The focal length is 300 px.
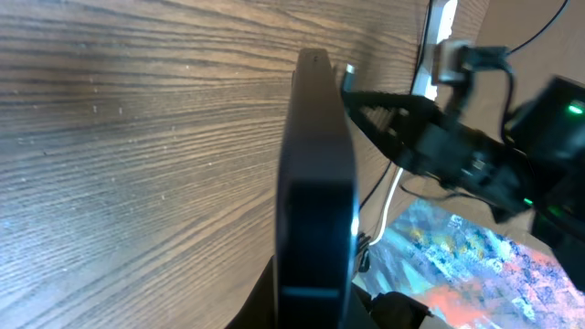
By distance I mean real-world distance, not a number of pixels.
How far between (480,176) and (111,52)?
0.964 feet

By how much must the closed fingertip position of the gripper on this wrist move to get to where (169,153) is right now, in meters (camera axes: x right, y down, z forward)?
(-0.084, -0.042, 0.107)

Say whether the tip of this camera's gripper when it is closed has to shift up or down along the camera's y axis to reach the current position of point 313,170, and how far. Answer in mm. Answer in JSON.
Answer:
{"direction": "up", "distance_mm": 33}

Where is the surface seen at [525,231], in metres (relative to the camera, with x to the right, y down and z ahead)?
(0.592, 0.170, 0.752)

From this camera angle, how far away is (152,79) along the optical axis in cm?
17.5

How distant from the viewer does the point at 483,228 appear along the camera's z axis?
0.834 meters

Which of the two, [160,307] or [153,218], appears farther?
[160,307]

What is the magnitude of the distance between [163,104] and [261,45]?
0.090 meters

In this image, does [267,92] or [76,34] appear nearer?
[76,34]

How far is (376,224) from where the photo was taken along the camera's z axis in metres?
0.644

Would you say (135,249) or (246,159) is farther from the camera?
(246,159)

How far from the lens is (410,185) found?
0.750 metres

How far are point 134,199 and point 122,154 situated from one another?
0.110 ft

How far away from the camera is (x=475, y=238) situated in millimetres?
856

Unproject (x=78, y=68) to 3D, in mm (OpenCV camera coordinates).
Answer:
(-107, -48, 146)

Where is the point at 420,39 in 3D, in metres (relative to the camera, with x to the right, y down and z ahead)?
(0.199, -0.196, 0.461)

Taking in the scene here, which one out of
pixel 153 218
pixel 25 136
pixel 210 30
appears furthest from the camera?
pixel 153 218

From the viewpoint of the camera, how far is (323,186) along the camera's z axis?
0.159ft

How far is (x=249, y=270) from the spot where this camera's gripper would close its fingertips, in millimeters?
258

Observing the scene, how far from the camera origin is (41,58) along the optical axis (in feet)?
0.442

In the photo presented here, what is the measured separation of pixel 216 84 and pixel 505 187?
263 millimetres

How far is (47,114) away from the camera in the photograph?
5.66 inches

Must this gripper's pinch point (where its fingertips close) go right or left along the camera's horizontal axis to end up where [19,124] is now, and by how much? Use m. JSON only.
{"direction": "left", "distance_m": 0.127}

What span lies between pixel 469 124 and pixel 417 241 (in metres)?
0.410

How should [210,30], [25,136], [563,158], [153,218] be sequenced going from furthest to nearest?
1. [563,158]
2. [153,218]
3. [210,30]
4. [25,136]

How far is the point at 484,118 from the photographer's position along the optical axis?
76.8 cm

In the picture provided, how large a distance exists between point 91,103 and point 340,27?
0.232m
